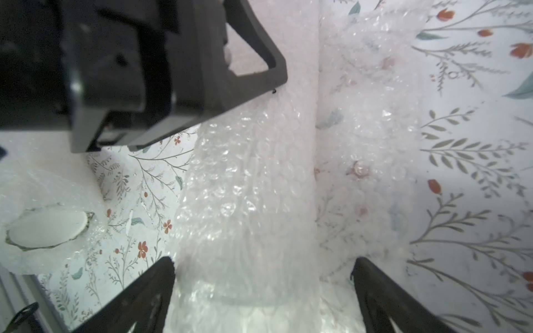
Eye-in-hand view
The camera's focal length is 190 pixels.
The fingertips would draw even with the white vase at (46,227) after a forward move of 11.4 cm.
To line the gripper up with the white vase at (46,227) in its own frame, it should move 28.2 cm left and 8.8 cm down.
